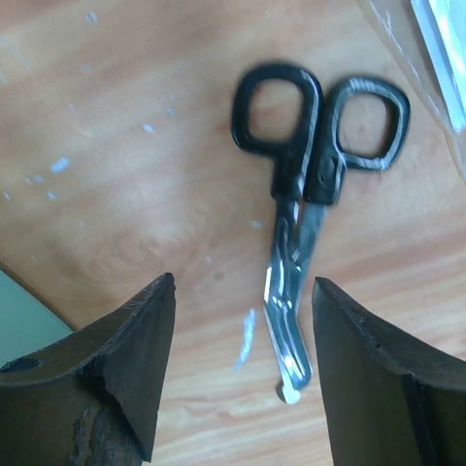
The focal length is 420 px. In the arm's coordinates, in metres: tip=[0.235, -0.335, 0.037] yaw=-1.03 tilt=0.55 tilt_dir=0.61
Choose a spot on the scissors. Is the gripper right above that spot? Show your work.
Scissors: at (313, 160)
Spot straight below the gripper: (246, 259)
Offset right in the image ≈ 0.024 m
Offset up in the image ≈ 0.042 m
Image right, in the arm's axes = (cos(yaw), sin(yaw)) = (cos(-1.03), sin(-1.03)) = (0.515, -0.857)
Image up, in the arm's axes = (-sin(yaw), cos(yaw)) = (0.857, 0.515)
Move = offset right × image right + offset up × image up = 0.024 × (0.515, -0.857) + 0.042 × (0.857, 0.515) = (0.048, 0.001) m
New position = tip + move = (0.235, -0.335) + (0.048, 0.001) = (0.283, -0.334) m
Length of the move = √(0.048² + 0.001²) = 0.048 m
Lined up (within 0.02 m)? 0.048 ≥ 0.02, so no
